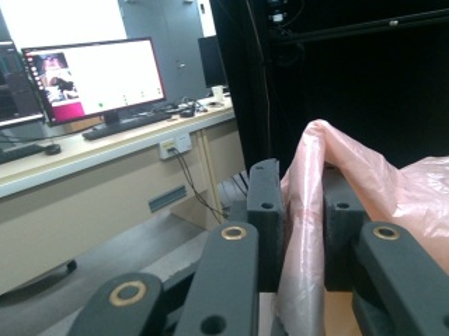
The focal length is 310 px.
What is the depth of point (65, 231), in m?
1.22
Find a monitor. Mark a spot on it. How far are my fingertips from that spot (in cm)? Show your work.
Where the fingertips would meet: at (290, 185), depth ≈ 11.2 cm
Monitor: at (96, 79), depth ≈ 151.9 cm
Forward = object depth - fingertip depth = 151.9 - 11.2 = 140.7 cm
Right of the fingertips ≈ -84.1 cm
Down from the fingertips ≈ -45.2 cm
Distance = sqrt(forward^2 + right^2 + down^2) = sqrt(140.7^2 + (-84.1)^2 + (-45.2)^2) = 170.0 cm
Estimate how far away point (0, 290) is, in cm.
110.5
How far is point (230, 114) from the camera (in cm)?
172.0
